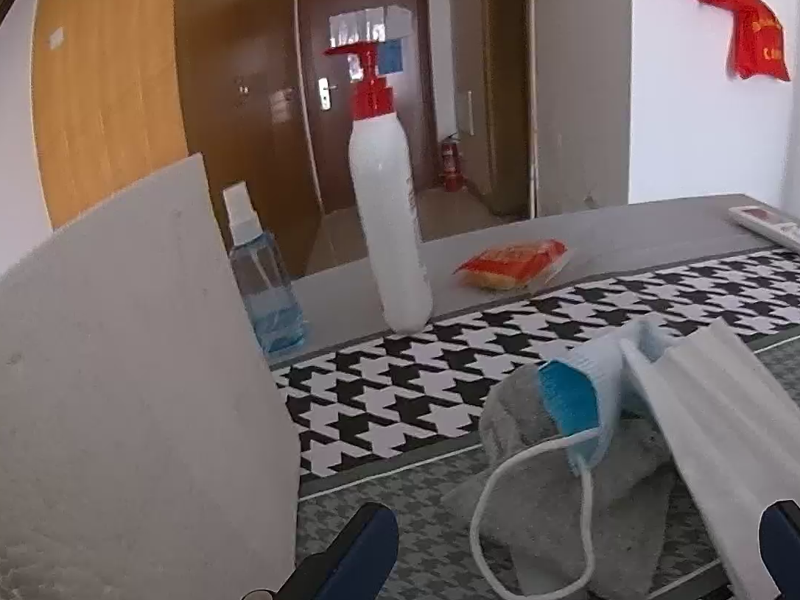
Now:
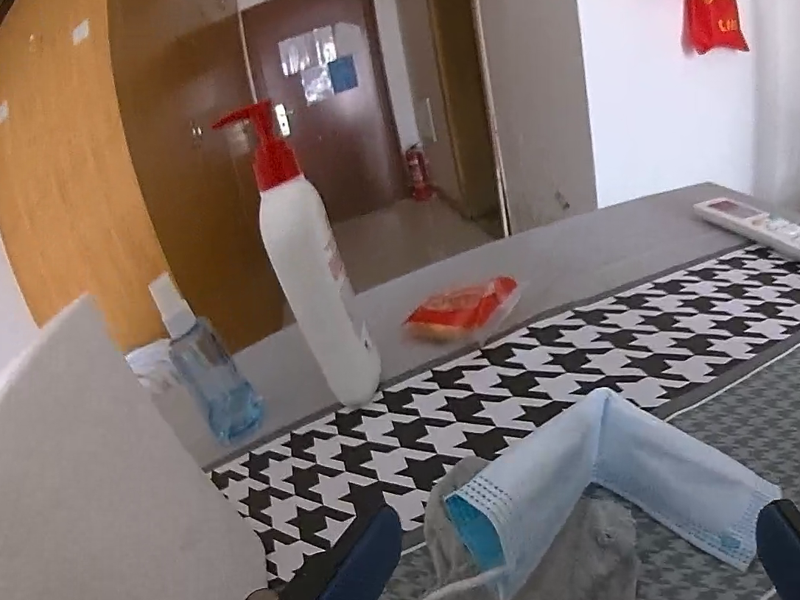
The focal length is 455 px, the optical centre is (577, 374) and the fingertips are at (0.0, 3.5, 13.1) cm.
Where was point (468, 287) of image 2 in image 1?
[522, 244]
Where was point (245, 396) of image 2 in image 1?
[294, 317]
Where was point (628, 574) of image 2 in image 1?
[663, 484]
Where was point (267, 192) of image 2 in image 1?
[360, 122]
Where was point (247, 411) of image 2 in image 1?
[293, 330]
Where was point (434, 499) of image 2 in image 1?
[492, 397]
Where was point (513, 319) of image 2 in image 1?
[561, 278]
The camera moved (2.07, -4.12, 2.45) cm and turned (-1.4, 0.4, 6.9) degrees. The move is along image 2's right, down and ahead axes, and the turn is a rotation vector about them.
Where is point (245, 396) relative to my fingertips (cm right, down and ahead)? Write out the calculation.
In image 1: (294, 317)
Lens distortion: too large to triangulate
Estimated depth ≈ 25.9 cm
Right of the camera ≈ -23.5 cm
Down from the camera ≈ 1.6 cm
Offset = (right, down, depth) − fingertips = (-23.5, 1.6, 25.9) − (0.0, 3.5, 13.1) = (-23.5, -1.9, 12.8) cm
Between the fingers? no
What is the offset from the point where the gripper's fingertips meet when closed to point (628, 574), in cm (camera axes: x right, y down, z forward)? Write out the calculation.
In image 1: (663, 484)
Lens distortion: too large to triangulate
Estimated depth ≈ 16.6 cm
Right of the camera ≈ 2.0 cm
Down from the camera ≈ 7.9 cm
Offset = (right, down, depth) − fingertips = (2.0, 7.9, 16.6) − (0.0, 3.5, 13.1) = (2.0, 4.4, 3.5) cm
Between the fingers? no
